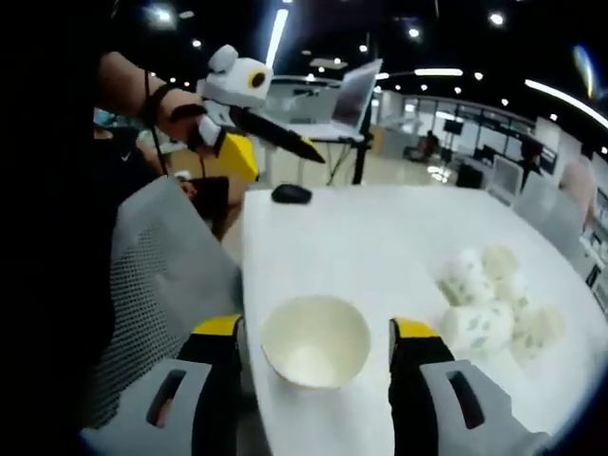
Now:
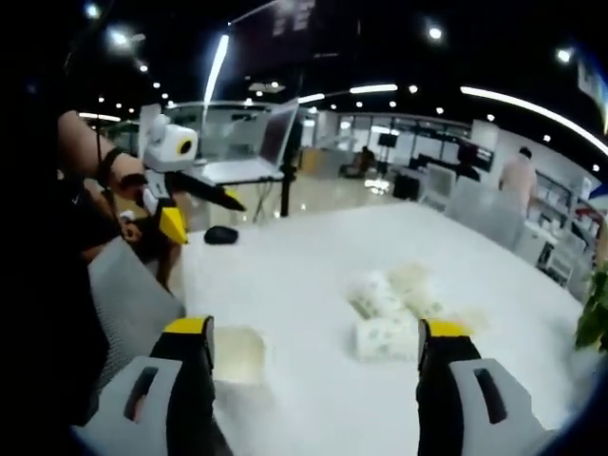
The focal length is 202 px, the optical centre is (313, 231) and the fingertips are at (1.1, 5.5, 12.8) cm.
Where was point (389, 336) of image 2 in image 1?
[487, 327]
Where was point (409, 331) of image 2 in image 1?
[507, 324]
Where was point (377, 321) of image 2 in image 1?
[474, 309]
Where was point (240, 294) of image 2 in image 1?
[314, 259]
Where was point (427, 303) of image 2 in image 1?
[516, 296]
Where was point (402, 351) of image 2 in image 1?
[495, 347]
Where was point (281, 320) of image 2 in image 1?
[364, 294]
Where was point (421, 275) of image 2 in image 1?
[512, 262]
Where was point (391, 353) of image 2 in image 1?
[485, 349]
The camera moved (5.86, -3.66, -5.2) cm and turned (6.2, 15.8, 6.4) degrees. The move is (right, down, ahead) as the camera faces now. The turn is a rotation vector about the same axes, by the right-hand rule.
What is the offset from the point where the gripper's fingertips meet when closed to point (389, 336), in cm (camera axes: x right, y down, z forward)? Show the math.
Match in image 1: (487, 327)
Lens distortion: too large to triangulate
Depth by eye ≈ 22.8 cm
Right of the camera ≈ 10.0 cm
Down from the camera ≈ 13.8 cm
Offset = (right, down, depth) - fingertips = (10.0, 13.8, 22.8) - (1.1, 5.5, 12.8) = (8.9, 8.3, 10.0) cm
Would the fingertips close on that exact spot? no
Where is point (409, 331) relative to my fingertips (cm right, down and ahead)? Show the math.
Match in image 1: (507, 324)
Lens distortion: too large to triangulate
Depth by eye ≈ 22.5 cm
Right of the camera ≈ 12.9 cm
Down from the camera ≈ 13.4 cm
Offset = (right, down, depth) - fingertips = (12.9, 13.4, 22.5) - (1.1, 5.5, 12.8) = (11.8, 7.9, 9.7) cm
Would the fingertips close on that exact spot? no
